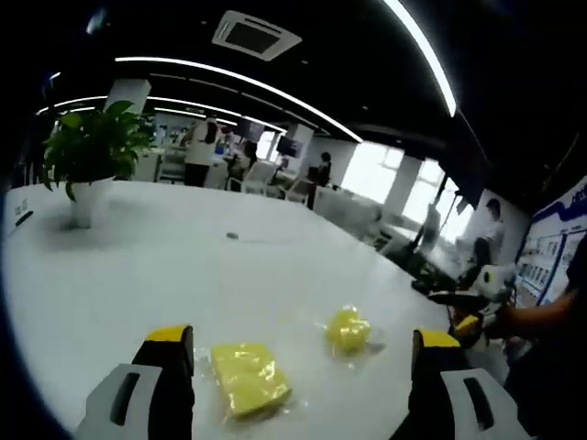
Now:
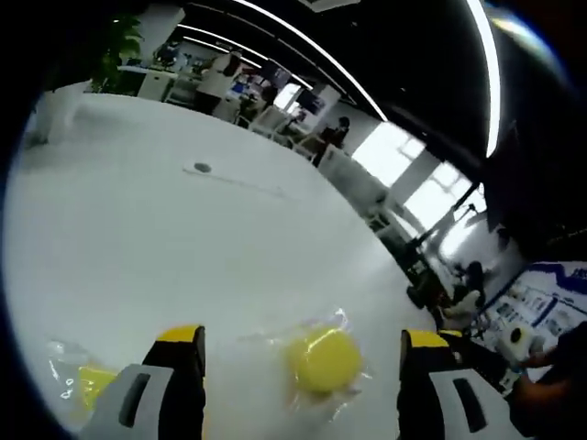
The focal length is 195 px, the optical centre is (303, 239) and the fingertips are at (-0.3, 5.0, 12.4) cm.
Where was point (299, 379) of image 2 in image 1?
[335, 343]
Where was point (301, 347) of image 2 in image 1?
[333, 325]
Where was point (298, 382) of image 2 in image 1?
[335, 348]
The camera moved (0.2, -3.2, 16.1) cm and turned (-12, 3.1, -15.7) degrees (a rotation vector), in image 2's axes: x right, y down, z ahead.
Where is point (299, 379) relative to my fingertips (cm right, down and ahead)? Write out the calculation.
Same point in image 1: (335, 343)
Lens distortion: too large to triangulate
Depth ≈ 15.7 cm
Right of the camera ≈ -0.4 cm
Down from the camera ≈ 13.9 cm
Offset = (right, down, depth) - fingertips = (-0.4, 13.9, 15.7) - (-0.3, 5.0, 12.4) = (-0.1, 8.9, 3.3) cm
Between the fingers? no
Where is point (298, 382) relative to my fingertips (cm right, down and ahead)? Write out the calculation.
Same point in image 1: (335, 348)
Lens distortion: too large to triangulate
Depth ≈ 16.3 cm
Right of the camera ≈ -0.5 cm
Down from the camera ≈ 15.0 cm
Offset = (right, down, depth) - fingertips = (-0.5, 15.0, 16.3) - (-0.3, 5.0, 12.4) = (-0.2, 10.0, 3.9) cm
Between the fingers? no
